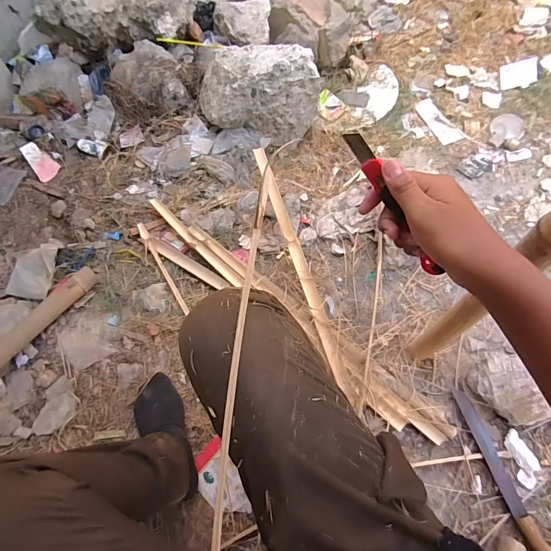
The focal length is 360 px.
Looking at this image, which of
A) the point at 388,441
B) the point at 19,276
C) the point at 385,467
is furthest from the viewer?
the point at 19,276

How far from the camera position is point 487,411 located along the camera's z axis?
29.01 inches

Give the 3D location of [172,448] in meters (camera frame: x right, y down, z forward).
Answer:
(-0.180, 0.301, 0.606)

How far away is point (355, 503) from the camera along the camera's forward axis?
324mm

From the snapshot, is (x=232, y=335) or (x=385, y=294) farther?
(x=385, y=294)

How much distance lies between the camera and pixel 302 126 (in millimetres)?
1070

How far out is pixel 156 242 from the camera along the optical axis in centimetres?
93.1

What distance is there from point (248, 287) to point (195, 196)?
0.724 meters

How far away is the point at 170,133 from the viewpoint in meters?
1.106

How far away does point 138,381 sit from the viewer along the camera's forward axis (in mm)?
769

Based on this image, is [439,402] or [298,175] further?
[298,175]

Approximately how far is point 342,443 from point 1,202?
112.9cm

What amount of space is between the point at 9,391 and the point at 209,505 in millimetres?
517

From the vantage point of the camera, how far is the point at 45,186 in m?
1.023

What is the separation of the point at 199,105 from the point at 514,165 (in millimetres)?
946

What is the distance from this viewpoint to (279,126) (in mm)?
1037

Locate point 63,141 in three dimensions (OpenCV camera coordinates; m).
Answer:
(-0.657, -0.412, 1.103)

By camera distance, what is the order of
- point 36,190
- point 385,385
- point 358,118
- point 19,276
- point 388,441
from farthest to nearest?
1. point 358,118
2. point 36,190
3. point 19,276
4. point 385,385
5. point 388,441

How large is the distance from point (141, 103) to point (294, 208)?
58.2 cm

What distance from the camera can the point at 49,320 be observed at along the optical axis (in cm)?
82.8

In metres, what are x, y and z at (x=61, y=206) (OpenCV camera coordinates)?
(-0.604, -0.192, 0.996)

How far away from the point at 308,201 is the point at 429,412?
613 mm

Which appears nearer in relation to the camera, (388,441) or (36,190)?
(388,441)
